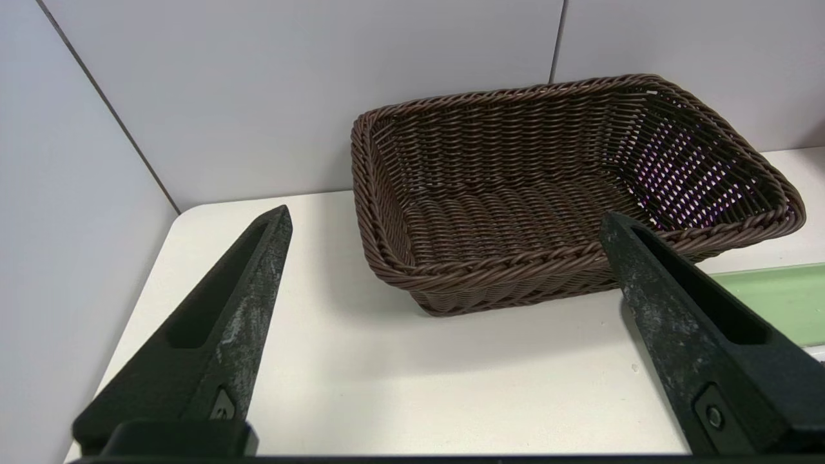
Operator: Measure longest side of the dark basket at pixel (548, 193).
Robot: Around 29.7 centimetres.
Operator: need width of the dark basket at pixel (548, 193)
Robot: Around 19.1 centimetres.
